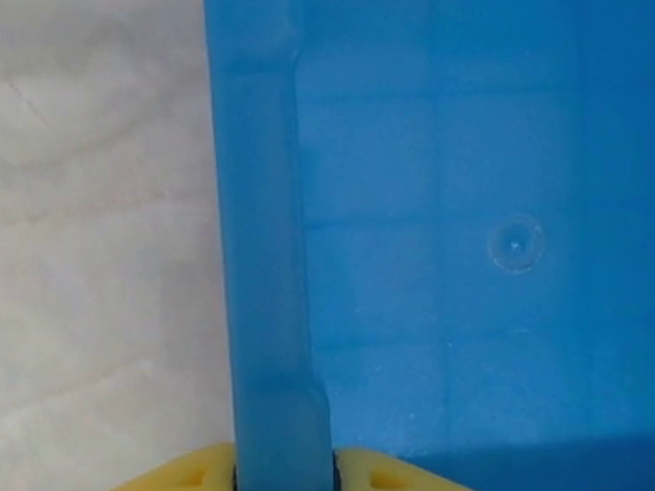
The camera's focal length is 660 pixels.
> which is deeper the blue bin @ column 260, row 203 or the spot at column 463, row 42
spot at column 463, row 42
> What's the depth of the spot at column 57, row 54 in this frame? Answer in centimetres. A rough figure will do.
17
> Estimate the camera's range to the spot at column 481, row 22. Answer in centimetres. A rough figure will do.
18
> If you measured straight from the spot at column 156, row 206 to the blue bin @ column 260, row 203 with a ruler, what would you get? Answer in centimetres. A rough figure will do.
11
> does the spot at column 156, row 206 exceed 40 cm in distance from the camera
no
